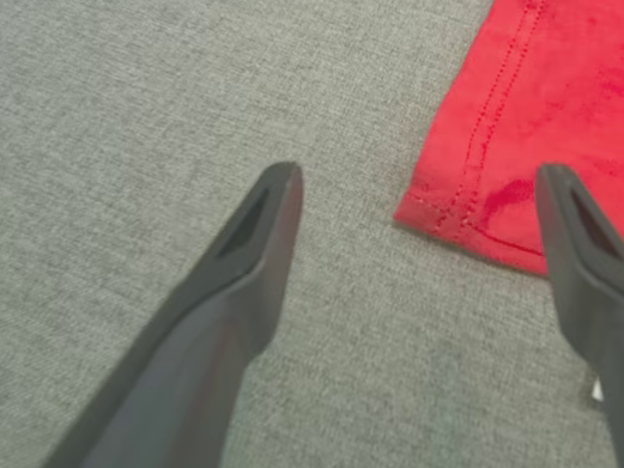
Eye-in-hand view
(1) Does the camera see the spot at x=25, y=327 from a shorter distance than the spot at x=228, y=2?
Solution: yes
(2) Find the distance between the spot at x=375, y=188 and the camera. (in inches) Reply in plain English.
Solution: The image puts the spot at x=375, y=188 at a depth of 6.2 inches.
(3) Along the camera's optical axis, how much farther is the spot at x=297, y=135 than the spot at x=473, y=387? (in inches) Reply in plain English.
Solution: Along the optical axis, the spot at x=297, y=135 lies beyond the spot at x=473, y=387 by 1.1 inches.
(4) Distance from the spot at x=375, y=188 to the spot at x=25, y=327? (in inches) Reply in plain English.
Solution: The spot at x=25, y=327 and the spot at x=375, y=188 sit about 3.5 inches from each other.
(5) What distance separates the spot at x=375, y=201 from the camera? (in inches) Reply in plain English.
Solution: The camera depth at the spot at x=375, y=201 is 6.1 inches.
(6) Let me check the distance from the spot at x=228, y=2 to the spot at x=473, y=387. (in inches) Reply in plain English.
Solution: Between the spot at x=228, y=2 and the spot at x=473, y=387, the distance is 5.5 inches.
